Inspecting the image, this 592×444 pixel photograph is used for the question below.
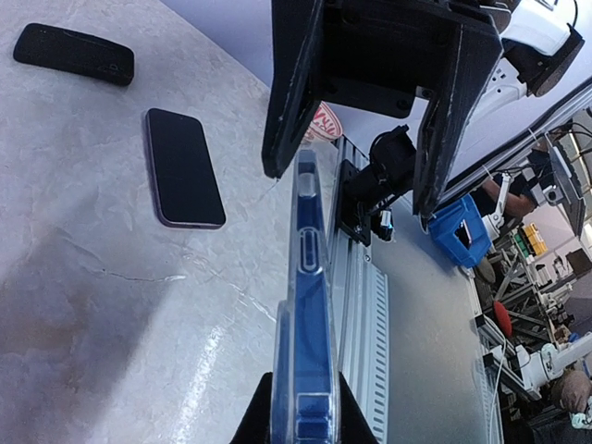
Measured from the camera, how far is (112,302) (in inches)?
7.95

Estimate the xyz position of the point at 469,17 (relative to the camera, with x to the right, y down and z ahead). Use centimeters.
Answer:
(7.8, -9.3, 11.3)

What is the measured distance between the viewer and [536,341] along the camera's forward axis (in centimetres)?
274.0

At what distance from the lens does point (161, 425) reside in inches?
6.99

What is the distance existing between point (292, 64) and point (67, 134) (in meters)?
0.244

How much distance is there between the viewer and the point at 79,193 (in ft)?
0.732

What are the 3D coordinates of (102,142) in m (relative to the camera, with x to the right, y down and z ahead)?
(-0.183, -0.075, 0.263)

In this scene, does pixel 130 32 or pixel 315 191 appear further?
pixel 130 32

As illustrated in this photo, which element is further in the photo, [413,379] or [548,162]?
[548,162]

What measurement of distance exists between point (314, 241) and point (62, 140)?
26.7cm

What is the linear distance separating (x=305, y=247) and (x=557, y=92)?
2.623 ft

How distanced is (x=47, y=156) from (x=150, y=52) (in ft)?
0.843

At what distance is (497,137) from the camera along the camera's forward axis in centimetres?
63.9

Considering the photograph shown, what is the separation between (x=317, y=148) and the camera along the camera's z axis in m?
0.582

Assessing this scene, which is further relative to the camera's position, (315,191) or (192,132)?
(192,132)

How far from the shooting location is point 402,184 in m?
0.492

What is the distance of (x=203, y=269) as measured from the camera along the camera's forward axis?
27.7 cm
